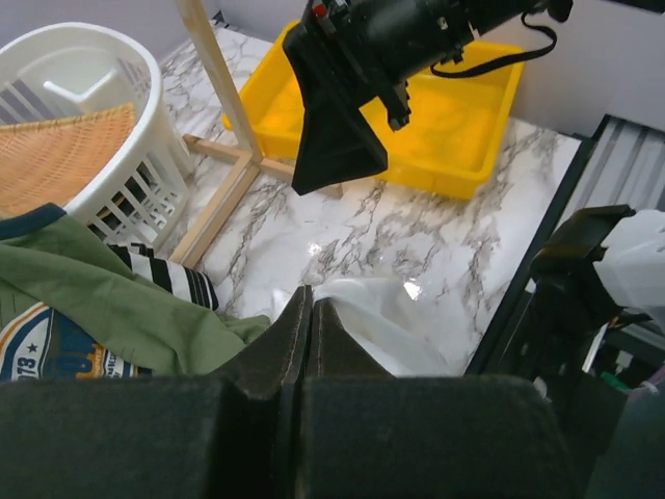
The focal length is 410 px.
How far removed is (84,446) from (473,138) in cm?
60.8

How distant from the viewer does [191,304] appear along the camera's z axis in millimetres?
428

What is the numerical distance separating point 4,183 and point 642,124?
0.839 metres

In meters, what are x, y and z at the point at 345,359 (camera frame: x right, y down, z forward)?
(0.002, 0.022, 0.087)

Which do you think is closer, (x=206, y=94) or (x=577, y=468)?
(x=577, y=468)

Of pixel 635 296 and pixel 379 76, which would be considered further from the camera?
pixel 635 296

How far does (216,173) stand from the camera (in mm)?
606

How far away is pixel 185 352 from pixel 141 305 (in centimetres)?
6.3

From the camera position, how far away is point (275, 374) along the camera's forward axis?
0.078m

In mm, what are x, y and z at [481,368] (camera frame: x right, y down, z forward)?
(153, 119, 425)

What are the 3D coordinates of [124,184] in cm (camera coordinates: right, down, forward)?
(-23.0, -7.6, 44.1)

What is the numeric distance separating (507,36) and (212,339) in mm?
554

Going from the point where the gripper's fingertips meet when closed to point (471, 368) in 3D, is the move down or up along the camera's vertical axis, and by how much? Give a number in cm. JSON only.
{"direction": "down", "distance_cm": 10.1}

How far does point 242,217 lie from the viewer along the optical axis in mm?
559

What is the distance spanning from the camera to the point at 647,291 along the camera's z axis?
285mm

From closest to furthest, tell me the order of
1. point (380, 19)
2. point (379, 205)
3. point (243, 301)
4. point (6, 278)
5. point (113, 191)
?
point (380, 19) < point (6, 278) < point (113, 191) < point (243, 301) < point (379, 205)

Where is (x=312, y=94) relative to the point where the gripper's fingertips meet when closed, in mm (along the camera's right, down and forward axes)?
(-7, -114, 92)

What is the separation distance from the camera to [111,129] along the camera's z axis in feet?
1.868

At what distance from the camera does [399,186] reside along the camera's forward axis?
55.1 centimetres

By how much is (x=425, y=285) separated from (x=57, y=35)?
2.014 feet

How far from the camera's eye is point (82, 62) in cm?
59.2

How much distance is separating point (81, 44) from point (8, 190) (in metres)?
0.236

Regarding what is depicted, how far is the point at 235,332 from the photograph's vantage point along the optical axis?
427mm

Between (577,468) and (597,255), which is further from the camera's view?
(577,468)

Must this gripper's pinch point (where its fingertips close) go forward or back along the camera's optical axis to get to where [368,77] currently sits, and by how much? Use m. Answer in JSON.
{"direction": "forward", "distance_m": 0.101}

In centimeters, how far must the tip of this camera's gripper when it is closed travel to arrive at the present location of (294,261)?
36.9

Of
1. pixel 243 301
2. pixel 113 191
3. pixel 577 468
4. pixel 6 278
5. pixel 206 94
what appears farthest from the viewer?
pixel 206 94
